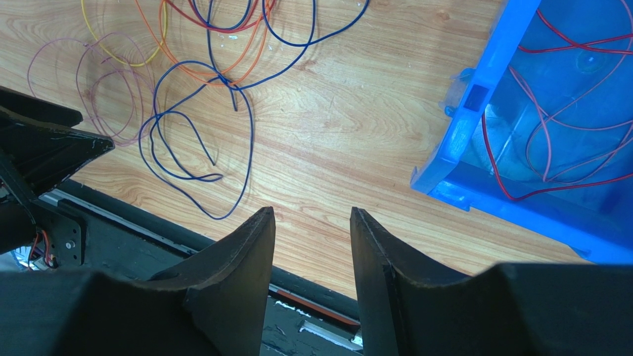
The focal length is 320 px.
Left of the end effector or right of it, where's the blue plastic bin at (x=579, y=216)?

For the blue plastic bin, it's right.

